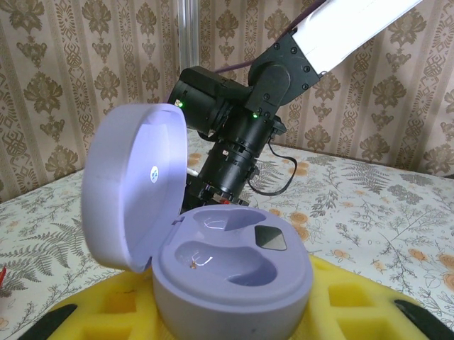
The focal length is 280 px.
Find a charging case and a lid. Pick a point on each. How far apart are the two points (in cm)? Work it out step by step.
Charging case: pixel (230, 265), depth ≈ 7.0 cm
Lid: pixel (135, 173), depth ≈ 7.1 cm
Offset in the image plane ≈ 3.4 cm
Depth offset = 7.1 - 7.0 = 0.1 cm
Distance = √(offset in the image plane² + depth offset²) = √(3.4² + 0.1²) = 3.4 cm
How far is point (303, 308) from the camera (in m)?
0.059
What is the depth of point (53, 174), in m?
0.538
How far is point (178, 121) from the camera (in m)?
0.089
